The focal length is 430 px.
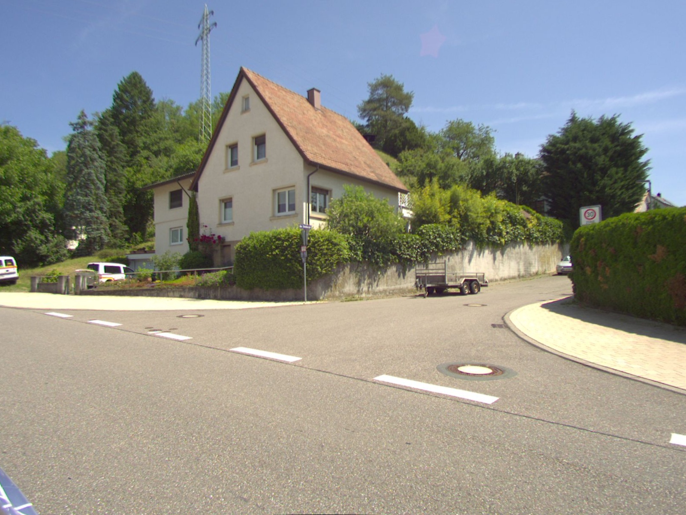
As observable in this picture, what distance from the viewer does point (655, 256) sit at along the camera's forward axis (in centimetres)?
915

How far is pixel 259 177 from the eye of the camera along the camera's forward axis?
2081 cm

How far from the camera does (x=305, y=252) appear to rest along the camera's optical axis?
52.3ft

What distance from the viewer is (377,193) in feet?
79.0

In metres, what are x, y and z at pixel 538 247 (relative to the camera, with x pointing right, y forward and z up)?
(13.20, 29.45, 0.66)

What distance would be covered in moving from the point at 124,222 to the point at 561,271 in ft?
125

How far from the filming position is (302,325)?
1035 cm

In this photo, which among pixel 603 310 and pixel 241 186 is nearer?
pixel 603 310

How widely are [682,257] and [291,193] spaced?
1468 centimetres

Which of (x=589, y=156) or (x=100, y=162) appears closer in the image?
(x=589, y=156)

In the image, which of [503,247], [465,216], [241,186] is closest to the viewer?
[241,186]

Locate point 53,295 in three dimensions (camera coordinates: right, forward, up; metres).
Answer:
(-14.27, 20.58, -1.80)

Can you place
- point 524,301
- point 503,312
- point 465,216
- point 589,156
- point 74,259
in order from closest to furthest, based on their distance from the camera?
point 503,312, point 524,301, point 465,216, point 589,156, point 74,259

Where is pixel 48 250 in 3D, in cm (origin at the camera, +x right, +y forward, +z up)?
(-2462, 3489, 54)

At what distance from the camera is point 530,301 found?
1548cm

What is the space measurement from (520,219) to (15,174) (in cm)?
3895

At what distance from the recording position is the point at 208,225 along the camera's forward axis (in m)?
23.2

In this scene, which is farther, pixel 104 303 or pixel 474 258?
pixel 474 258

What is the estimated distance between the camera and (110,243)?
38.5m

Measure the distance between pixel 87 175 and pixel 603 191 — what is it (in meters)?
41.5

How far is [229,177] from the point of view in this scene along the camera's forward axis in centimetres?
2225

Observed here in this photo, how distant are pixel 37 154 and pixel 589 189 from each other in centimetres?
4738

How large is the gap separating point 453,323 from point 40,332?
950 centimetres
